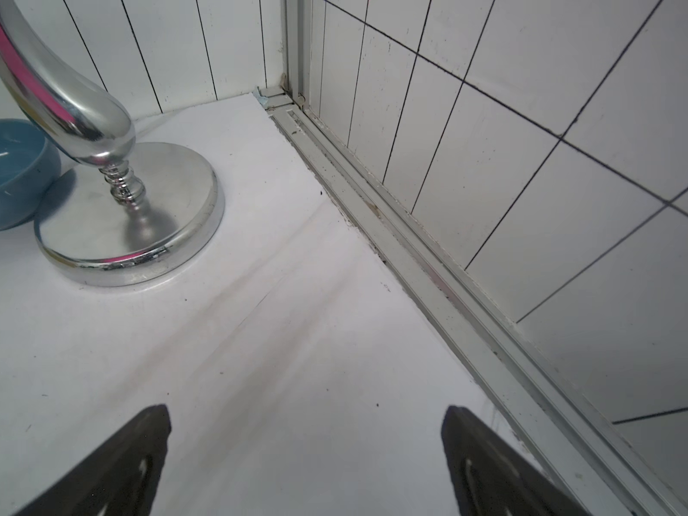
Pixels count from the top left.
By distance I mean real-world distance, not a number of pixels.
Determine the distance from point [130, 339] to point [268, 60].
roughly 38.9cm
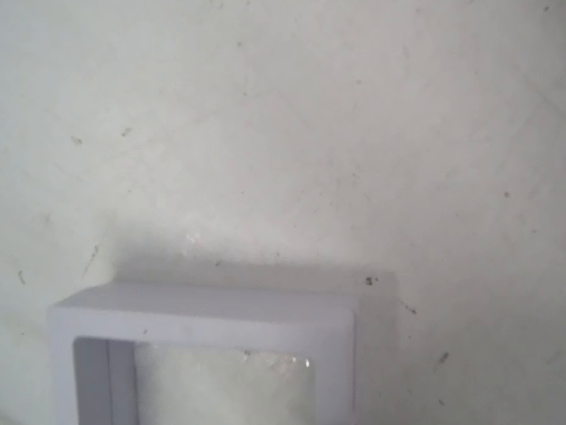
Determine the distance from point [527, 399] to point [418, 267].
roughly 3.7cm
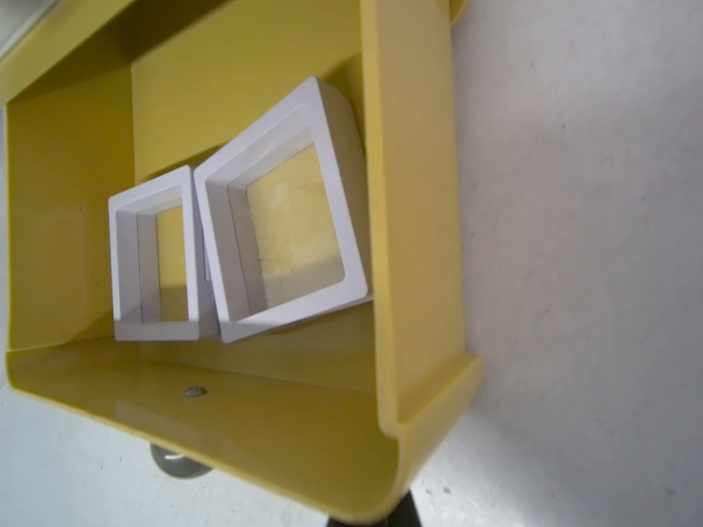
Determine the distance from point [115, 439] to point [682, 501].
roughly 27.4cm
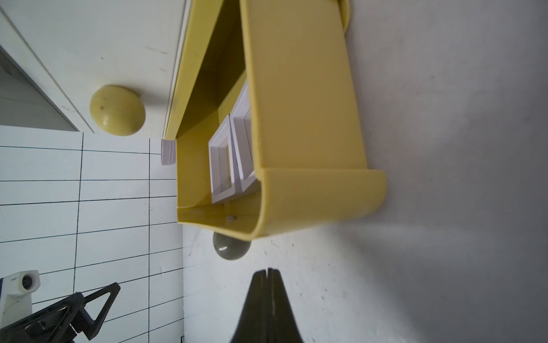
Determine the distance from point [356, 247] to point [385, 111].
roughly 6.0cm
